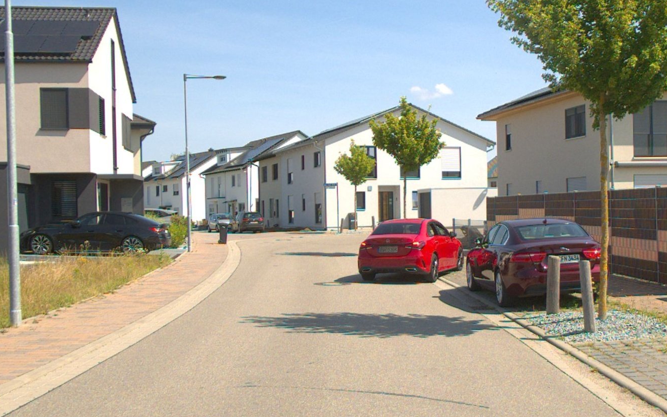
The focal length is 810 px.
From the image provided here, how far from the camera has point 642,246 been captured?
16.6 meters

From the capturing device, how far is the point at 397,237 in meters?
18.4

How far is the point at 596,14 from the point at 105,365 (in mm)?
7681

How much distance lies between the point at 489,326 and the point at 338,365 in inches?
140

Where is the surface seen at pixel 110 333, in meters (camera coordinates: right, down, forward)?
(-2.86, 1.53, 10.70)

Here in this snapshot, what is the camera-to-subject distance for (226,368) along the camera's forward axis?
27.6 ft

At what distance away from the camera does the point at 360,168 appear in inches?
1918

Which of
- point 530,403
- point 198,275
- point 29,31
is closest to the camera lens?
point 530,403

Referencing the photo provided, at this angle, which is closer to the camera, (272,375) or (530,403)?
(530,403)

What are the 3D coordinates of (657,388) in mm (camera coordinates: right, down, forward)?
(2842, 1508, 6962)

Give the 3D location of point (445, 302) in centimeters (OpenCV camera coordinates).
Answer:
(202, 162, 1458)

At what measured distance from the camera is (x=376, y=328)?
11.3 m

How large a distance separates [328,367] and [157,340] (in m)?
2.91

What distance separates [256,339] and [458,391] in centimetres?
381

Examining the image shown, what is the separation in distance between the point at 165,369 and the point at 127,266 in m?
14.8

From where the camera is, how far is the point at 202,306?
46.5ft

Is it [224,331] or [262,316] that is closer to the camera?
[224,331]

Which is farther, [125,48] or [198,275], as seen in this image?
[125,48]

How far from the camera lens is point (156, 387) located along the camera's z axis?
24.3 feet

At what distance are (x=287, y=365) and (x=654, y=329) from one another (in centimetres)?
483

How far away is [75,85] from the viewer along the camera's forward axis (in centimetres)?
2872

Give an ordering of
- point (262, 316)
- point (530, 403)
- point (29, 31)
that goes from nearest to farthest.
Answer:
1. point (530, 403)
2. point (262, 316)
3. point (29, 31)

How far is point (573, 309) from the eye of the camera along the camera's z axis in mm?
12550
